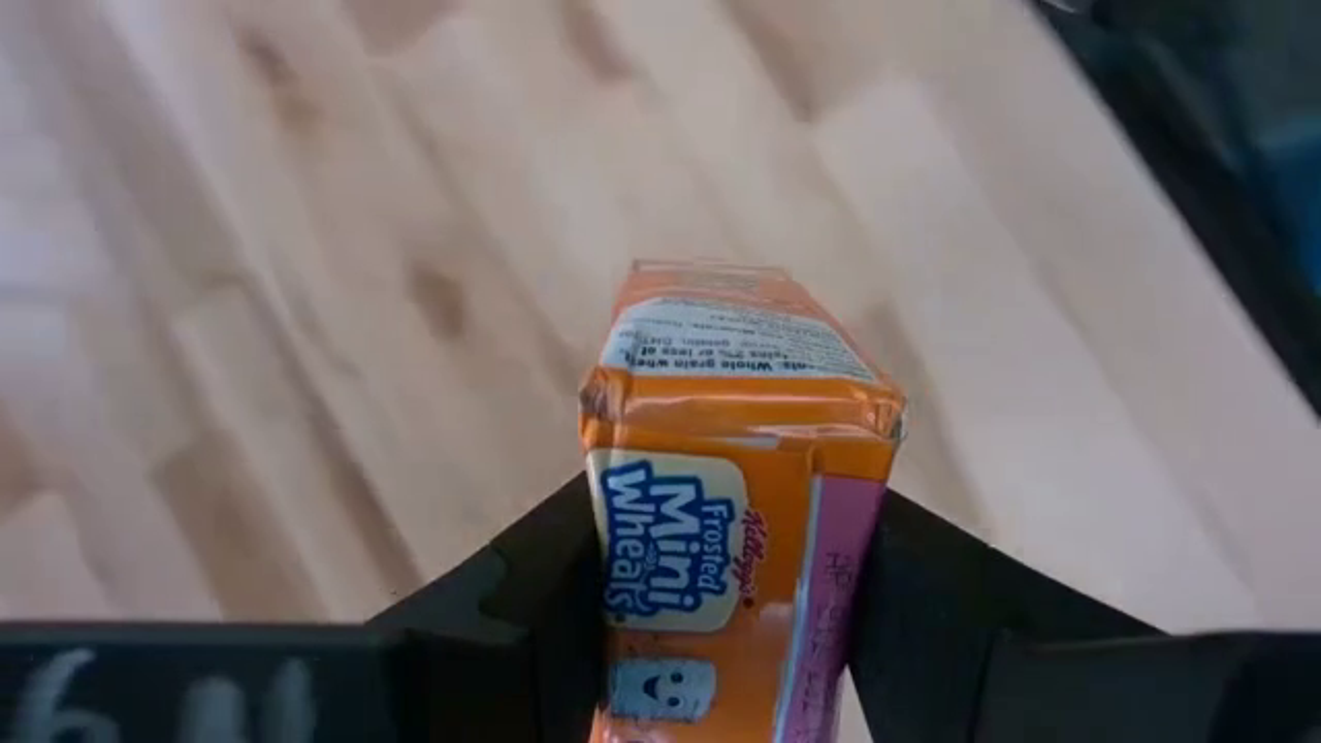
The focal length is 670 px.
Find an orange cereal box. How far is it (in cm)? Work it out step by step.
Pixel: (739, 424)
Endpoints: (593, 502), (880, 502)
Span in pixels = 880 - 593 = 287 px
True span ~ 3.4 cm
Distance from the camera = focal length * true span / span in pixels = 670 * 3.4 / 287 = 7.9 cm
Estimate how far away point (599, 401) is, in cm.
8.0
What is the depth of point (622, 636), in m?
0.08
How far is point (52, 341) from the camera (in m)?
0.29
